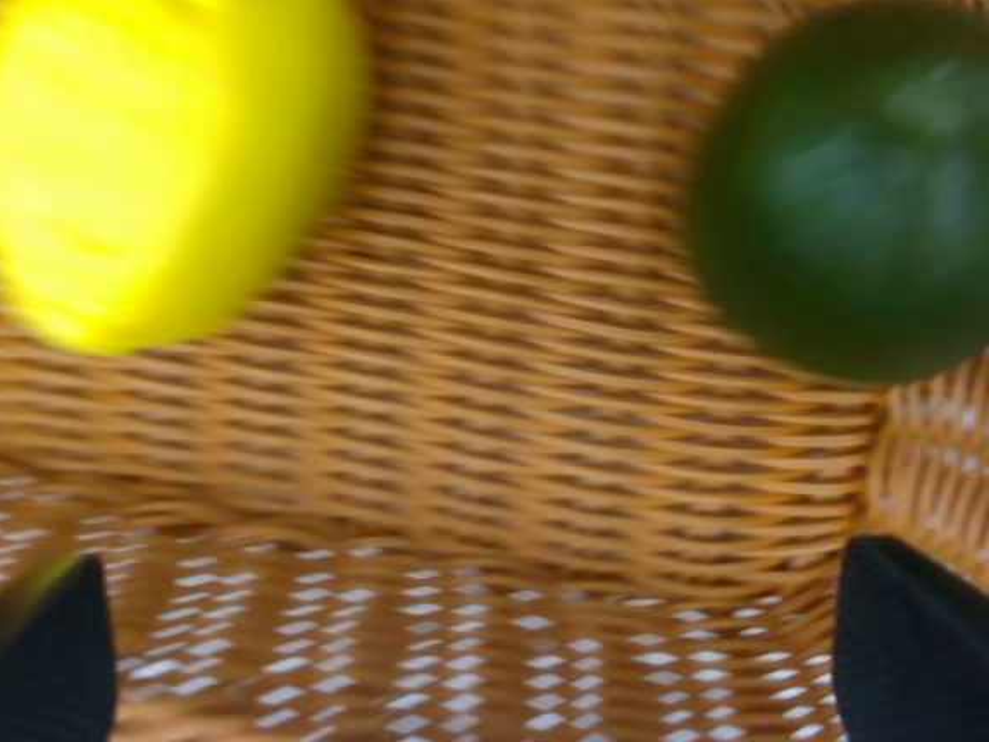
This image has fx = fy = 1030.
Tell the distance of the fingers tips to the tan basket near 481,491.
About 114 millimeters.
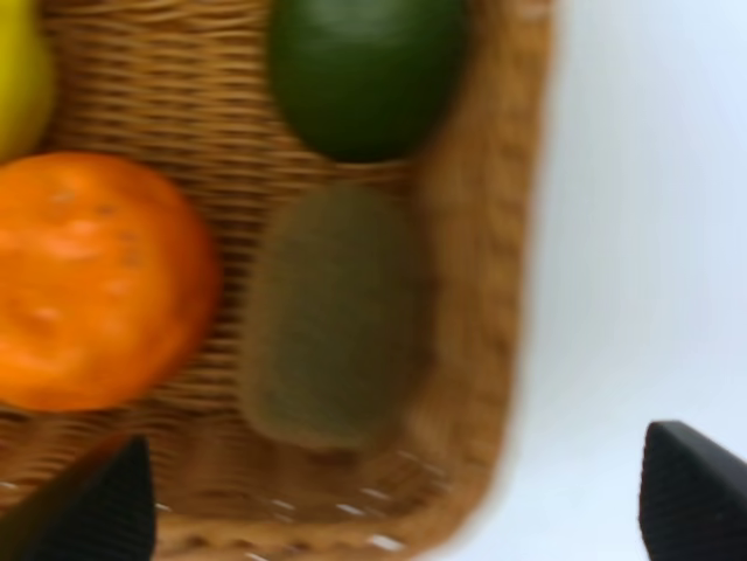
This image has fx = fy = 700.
Tell the distance of the fingers tips to the tan basket near 165,81.
About 182 millimeters.
